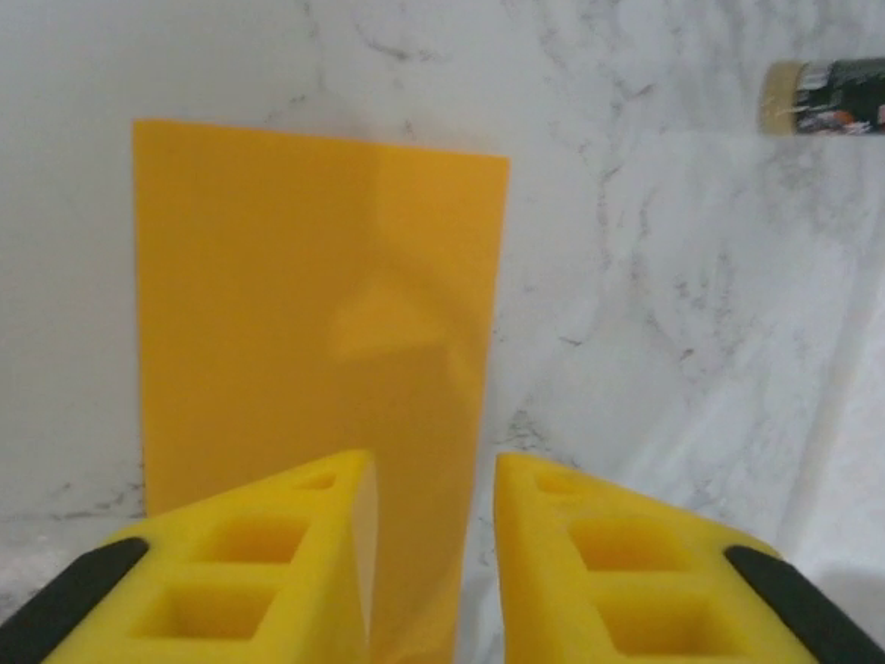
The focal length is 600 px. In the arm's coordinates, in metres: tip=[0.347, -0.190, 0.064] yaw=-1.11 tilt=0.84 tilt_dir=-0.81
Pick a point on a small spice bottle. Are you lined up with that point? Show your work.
Small spice bottle: at (843, 96)
Spot straight below the gripper: (266, 386)
Error right in the picture ≈ 0.290 m
Error up in the picture ≈ 0.068 m
Picture right, in the arm's axes = (cos(yaw), sin(yaw)) = (cos(-1.11), sin(-1.11)) = (0.445, -0.896)
Picture up, in the arm's axes = (-sin(yaw), cos(yaw)) = (0.896, 0.445)
Move = error right × picture right + error up × picture up = 0.290 × (0.445, -0.896) + 0.068 × (0.896, 0.445) = (0.190, -0.230) m
Target = tip + move = (0.347, -0.190) + (0.190, -0.230) = (0.537, -0.420) m
Distance to move = √(0.190² + (-0.230)²) = 0.298 m
Lined up (within 0.02 m)? 0.298 ≥ 0.02, so no
